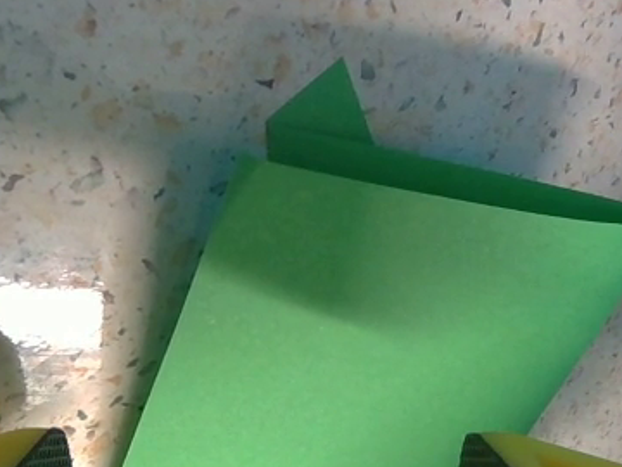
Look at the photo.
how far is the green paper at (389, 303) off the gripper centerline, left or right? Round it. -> right by 2 cm
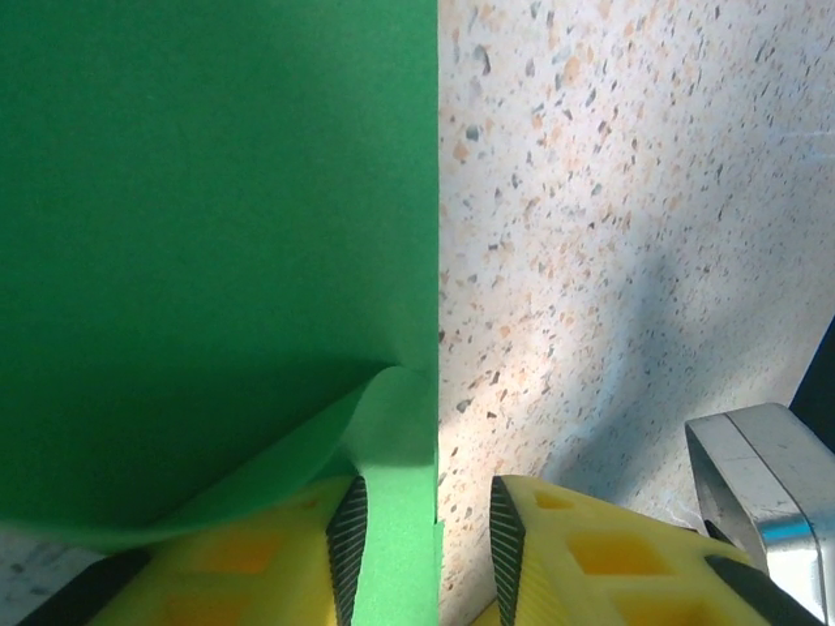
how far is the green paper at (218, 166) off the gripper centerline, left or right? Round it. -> left by 2 cm
